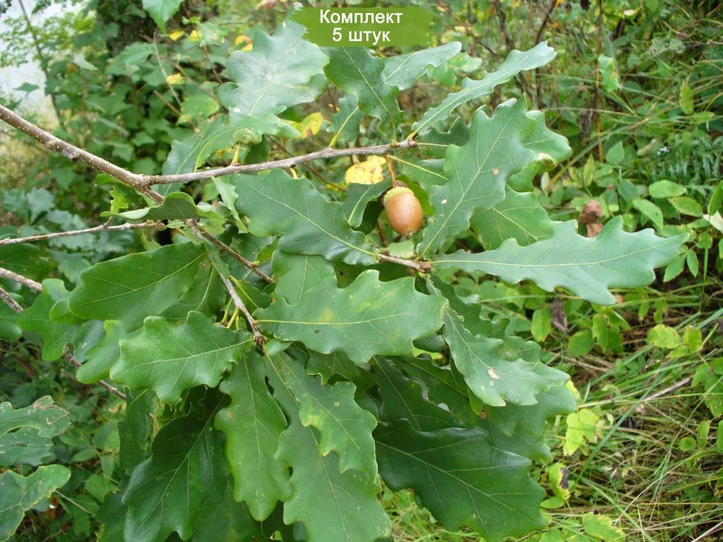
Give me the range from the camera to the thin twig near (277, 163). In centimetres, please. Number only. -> 46.1
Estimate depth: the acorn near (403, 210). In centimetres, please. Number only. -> 46.6
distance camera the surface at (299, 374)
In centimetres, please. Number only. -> 42.1
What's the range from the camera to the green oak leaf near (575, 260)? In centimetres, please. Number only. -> 41.2
